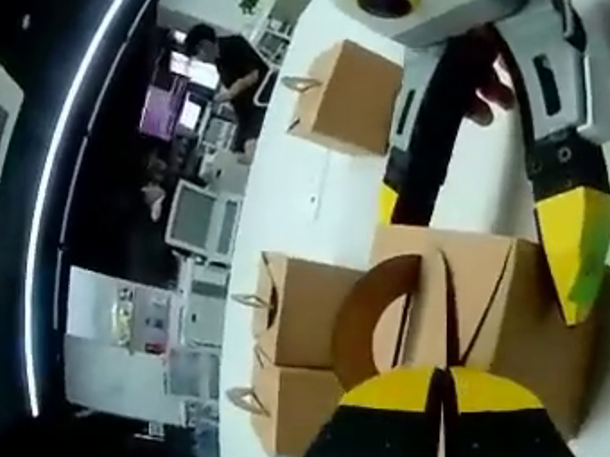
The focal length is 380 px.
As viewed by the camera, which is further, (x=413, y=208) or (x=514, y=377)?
(x=413, y=208)

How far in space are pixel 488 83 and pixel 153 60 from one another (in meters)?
6.087

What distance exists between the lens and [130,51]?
188.13 inches

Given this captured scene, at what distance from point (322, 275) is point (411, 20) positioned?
0.243 m

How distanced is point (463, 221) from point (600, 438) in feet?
0.567

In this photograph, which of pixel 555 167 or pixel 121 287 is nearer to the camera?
pixel 555 167

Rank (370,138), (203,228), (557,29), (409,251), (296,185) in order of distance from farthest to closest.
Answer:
(203,228)
(296,185)
(370,138)
(409,251)
(557,29)

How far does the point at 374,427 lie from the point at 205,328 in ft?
10.385

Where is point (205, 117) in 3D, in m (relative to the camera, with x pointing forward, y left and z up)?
(3.146, 0.914, 0.917)

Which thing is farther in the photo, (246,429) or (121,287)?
(121,287)

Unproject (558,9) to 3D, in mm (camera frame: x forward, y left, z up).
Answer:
(100, -89, 83)

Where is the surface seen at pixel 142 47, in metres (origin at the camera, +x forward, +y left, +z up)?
(5.043, 2.737, 2.589)

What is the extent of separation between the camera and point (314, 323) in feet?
1.111

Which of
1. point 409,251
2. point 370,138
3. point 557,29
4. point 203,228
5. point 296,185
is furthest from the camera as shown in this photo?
point 203,228

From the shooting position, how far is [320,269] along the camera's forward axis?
0.343 m

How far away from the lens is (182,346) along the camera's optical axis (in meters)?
3.037

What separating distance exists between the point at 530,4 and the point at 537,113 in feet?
0.163

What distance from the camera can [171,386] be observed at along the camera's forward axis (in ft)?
9.553

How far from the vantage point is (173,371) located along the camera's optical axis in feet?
9.707

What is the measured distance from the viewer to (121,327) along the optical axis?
3.554 m

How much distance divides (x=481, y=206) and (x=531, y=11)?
0.149 m

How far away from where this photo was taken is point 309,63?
79.2cm

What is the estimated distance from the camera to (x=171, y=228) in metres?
2.463
